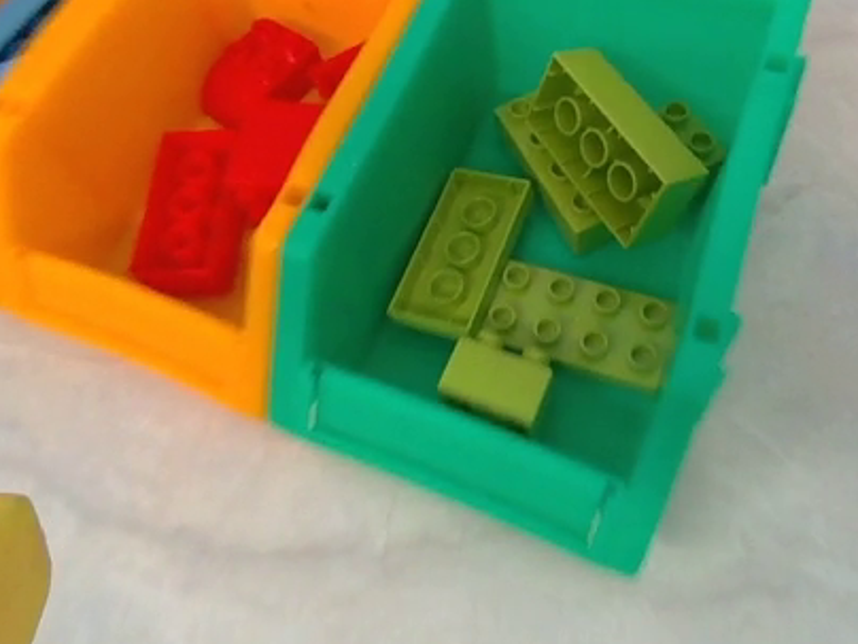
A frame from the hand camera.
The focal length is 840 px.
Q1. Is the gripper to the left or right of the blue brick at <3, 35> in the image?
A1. Right

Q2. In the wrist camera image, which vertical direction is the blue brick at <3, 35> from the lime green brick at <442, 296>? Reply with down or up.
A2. Up

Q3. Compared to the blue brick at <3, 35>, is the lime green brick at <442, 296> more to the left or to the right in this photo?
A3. Right

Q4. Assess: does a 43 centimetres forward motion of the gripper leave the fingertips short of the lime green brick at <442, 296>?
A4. No

